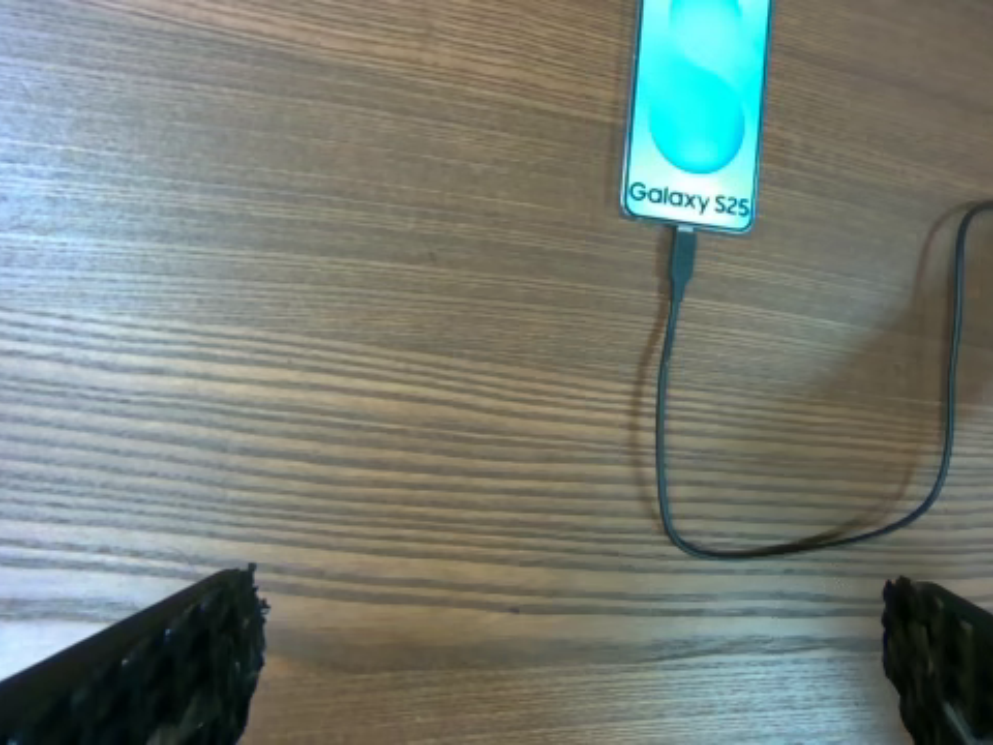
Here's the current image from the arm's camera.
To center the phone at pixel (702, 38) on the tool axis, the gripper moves 0.056 meters to the right and 0.076 meters up.
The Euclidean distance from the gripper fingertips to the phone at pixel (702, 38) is 0.310 meters.
